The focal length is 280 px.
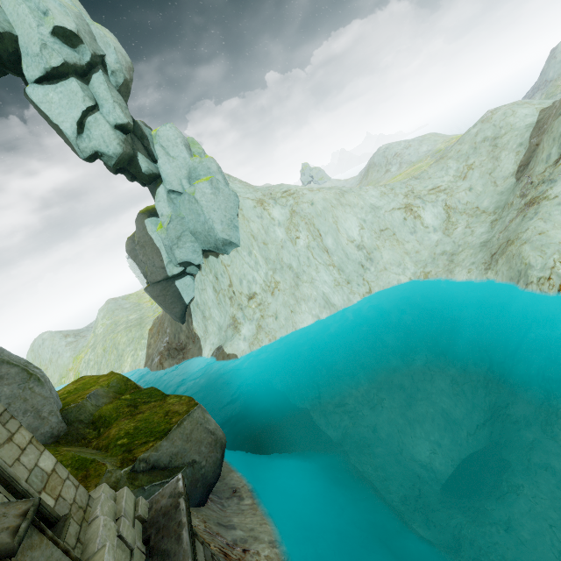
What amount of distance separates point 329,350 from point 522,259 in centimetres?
1296

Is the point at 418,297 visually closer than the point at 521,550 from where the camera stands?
No

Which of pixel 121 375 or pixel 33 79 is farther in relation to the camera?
pixel 33 79

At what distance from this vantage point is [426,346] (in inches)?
749

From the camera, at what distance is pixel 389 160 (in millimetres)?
50469

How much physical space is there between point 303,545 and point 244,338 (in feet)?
50.1

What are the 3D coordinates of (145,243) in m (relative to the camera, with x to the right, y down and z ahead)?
(-12.78, -3.54, 26.64)

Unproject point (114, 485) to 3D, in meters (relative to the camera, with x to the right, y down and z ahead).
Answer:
(-4.49, 5.53, 7.57)

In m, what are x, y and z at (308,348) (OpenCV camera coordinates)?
(2.23, 5.32, 21.98)

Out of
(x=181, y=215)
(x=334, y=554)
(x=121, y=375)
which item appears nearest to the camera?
(x=334, y=554)

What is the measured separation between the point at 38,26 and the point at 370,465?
31.6m

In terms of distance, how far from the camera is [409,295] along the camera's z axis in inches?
817

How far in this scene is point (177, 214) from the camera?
24078mm

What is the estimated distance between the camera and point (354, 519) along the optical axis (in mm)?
11625

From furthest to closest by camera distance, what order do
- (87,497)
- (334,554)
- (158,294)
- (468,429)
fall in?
1. (158,294)
2. (468,429)
3. (334,554)
4. (87,497)

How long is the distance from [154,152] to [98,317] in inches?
1539

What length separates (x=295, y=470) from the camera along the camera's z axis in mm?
13938

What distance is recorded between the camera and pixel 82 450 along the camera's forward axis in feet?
29.3

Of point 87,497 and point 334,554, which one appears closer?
point 87,497

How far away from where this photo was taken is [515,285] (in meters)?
14.8

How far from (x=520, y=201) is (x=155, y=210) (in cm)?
2758

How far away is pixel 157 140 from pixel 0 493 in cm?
2497

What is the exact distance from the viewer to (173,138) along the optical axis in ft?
77.4
